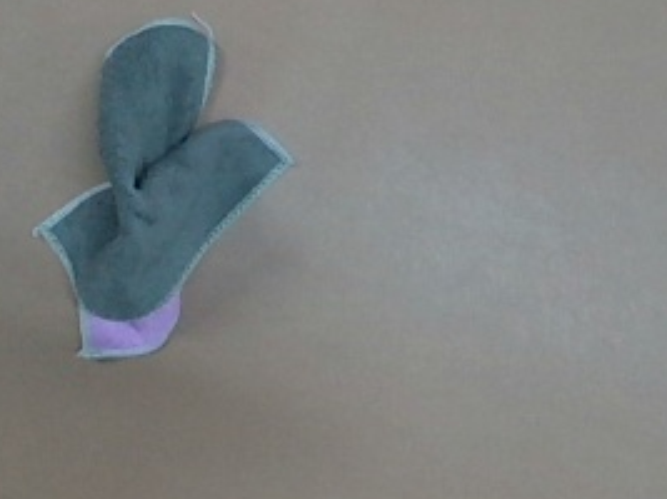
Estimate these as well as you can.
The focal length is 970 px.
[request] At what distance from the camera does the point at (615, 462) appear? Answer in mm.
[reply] 606mm
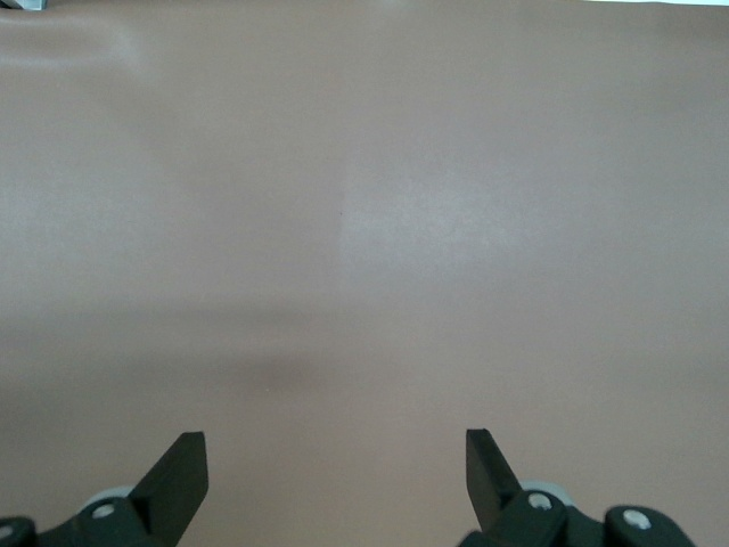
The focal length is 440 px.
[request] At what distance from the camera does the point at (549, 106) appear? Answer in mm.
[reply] 610mm
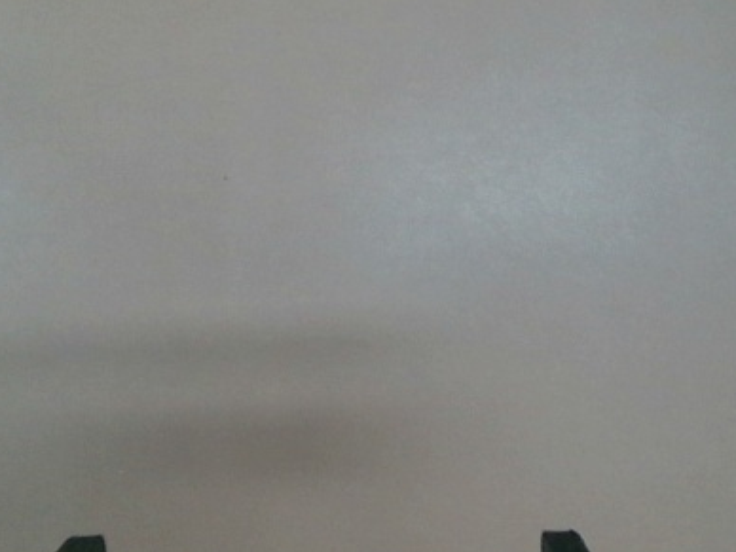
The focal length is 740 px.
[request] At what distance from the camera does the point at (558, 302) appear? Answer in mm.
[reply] 608mm
